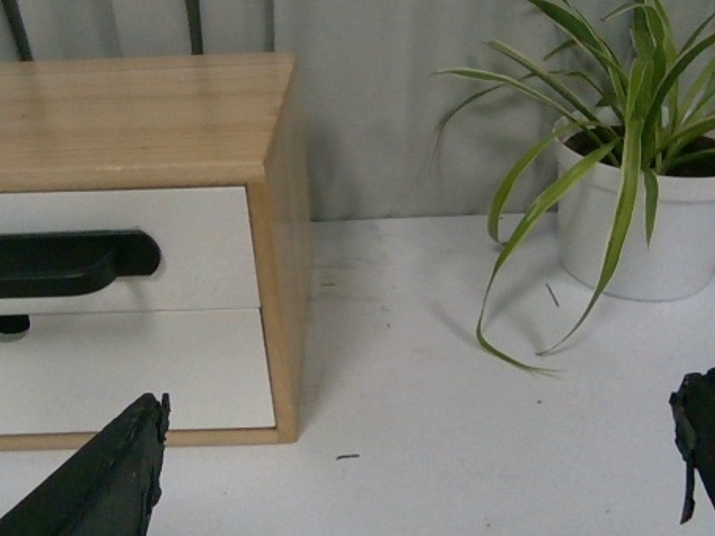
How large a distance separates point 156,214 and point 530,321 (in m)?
0.356

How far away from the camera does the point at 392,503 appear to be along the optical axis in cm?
39.9

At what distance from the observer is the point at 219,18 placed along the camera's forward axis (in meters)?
0.578

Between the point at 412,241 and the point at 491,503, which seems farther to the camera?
the point at 412,241

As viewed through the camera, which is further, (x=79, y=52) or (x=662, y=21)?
(x=79, y=52)

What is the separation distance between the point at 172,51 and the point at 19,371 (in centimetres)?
33.4

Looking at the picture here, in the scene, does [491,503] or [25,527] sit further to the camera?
[491,503]

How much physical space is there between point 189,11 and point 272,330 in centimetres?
36.2

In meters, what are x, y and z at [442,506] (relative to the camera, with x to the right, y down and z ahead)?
(0.053, 0.151, 0.398)

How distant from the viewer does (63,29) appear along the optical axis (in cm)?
57.0

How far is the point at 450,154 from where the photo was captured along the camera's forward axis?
2.244 feet

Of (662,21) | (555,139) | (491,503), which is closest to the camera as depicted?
(491,503)

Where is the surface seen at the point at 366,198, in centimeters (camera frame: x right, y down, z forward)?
(1.0, -7.9, 71.3)

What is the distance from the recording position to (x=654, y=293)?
57.8 centimetres

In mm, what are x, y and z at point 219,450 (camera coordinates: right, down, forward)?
(-96, 127, 436)

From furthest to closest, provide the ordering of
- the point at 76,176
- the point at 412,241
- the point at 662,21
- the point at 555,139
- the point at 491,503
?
the point at 412,241 → the point at 555,139 → the point at 662,21 → the point at 491,503 → the point at 76,176

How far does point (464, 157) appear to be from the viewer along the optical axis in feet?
2.255

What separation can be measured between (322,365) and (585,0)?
0.424 metres

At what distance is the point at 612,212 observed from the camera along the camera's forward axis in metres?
0.539

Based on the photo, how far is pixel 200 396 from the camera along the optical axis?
1.352 feet

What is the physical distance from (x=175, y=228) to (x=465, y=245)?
40.3 centimetres

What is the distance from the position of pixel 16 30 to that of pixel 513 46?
0.481m

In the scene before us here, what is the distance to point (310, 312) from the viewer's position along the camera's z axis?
58.5 centimetres
